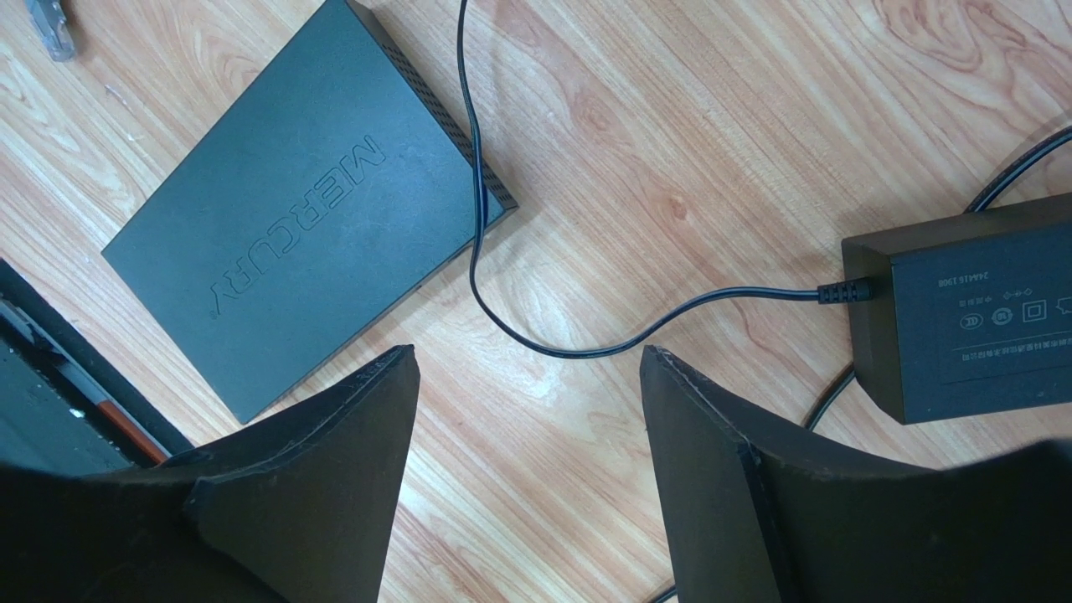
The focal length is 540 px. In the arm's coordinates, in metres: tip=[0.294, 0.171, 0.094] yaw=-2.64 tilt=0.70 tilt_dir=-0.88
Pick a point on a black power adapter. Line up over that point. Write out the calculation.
Black power adapter: at (968, 314)
Spot straight below the gripper: (560, 302)
Gap right in the picture: about 0.128 m
Gap up in the picture: about 0.009 m, ignoring height (the point only appears below the landing spot because of the viewpoint)
Picture right, in the arm's axes = (cos(yaw), sin(yaw)) = (cos(-2.64), sin(-2.64)) = (-0.877, -0.481)
Picture up, in the arm's axes = (-sin(yaw), cos(yaw)) = (0.481, -0.877)
Move = gap right * picture right + gap up * picture up = 0.128 * (-0.877, -0.481) + 0.009 * (0.481, -0.877) = (-0.108, -0.069) m
Target = tip + move = (0.294, 0.171) + (-0.108, -0.069) = (0.186, 0.102) m
Length of the move = sqrt((-0.108)^2 + (-0.069)^2) = 0.128 m
Lined up before the move (within 0.02 m)? 0.128 >= 0.02, so no
